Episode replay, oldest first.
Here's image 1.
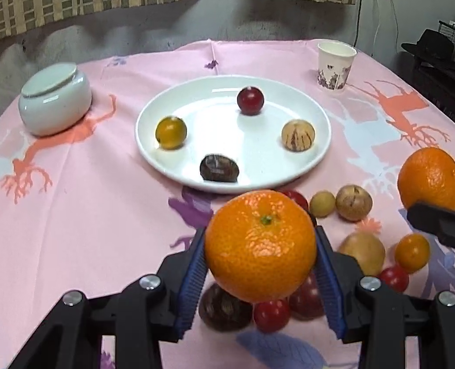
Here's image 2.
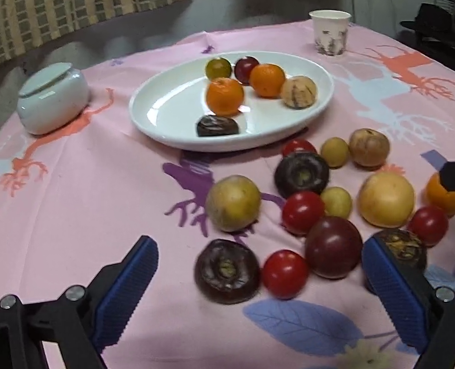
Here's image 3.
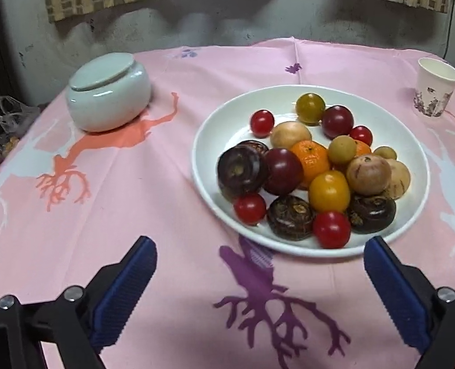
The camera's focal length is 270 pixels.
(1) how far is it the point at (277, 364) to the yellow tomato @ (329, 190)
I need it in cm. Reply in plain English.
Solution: Looks like 14.5 cm.
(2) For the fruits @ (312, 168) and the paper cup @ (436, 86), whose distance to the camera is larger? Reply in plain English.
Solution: Probably the paper cup.
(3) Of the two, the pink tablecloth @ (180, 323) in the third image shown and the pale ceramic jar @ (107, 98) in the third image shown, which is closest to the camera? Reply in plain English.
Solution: The pink tablecloth sits closer.
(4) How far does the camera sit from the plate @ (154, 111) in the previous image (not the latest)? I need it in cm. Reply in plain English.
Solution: Approximately 33.1 cm.
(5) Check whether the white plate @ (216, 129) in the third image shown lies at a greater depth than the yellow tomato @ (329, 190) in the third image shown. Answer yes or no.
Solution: yes
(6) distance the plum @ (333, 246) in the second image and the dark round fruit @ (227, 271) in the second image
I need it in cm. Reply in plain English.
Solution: It comes to 6.4 cm.
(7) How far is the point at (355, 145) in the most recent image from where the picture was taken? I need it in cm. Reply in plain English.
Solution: It's 22.3 cm away.
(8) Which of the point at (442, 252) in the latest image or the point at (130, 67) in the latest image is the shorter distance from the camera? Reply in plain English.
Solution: The nearer one is the point at (442, 252) in the latest image.
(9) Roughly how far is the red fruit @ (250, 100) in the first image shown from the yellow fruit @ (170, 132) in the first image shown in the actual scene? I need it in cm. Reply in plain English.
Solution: Roughly 12.8 cm in a straight line.
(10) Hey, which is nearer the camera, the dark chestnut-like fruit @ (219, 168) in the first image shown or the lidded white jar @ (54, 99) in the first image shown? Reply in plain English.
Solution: Pretty sure it's the dark chestnut-like fruit.
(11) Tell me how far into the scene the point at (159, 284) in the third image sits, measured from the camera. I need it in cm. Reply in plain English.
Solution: That's 21.5 cm.
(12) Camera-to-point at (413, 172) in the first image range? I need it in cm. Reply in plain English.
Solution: 12.1 cm from the camera.
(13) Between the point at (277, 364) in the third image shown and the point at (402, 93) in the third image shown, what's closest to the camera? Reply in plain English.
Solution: The closer one is the point at (277, 364) in the third image shown.
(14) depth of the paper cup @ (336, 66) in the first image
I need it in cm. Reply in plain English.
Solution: 40.3 cm or so.
